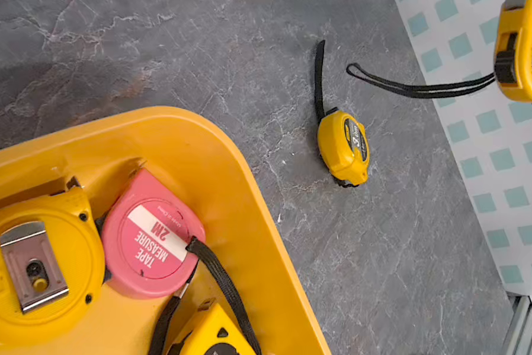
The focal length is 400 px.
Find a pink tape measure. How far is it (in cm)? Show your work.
Position in the image: (150, 225)
Endpoints: (108, 212), (191, 274)
Apparent size = √((191 - 108)² + (274 - 212)²) = 104 px
True size ≈ 5.7 cm
Distance from the camera = focal length · true size / apparent size = 400 · 5.7 / 104 = 21.9 cm
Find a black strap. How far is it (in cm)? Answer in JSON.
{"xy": [198, 247], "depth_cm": 22.7}
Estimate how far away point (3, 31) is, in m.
0.22
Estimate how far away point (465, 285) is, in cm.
52.0
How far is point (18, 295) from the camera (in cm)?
16.7
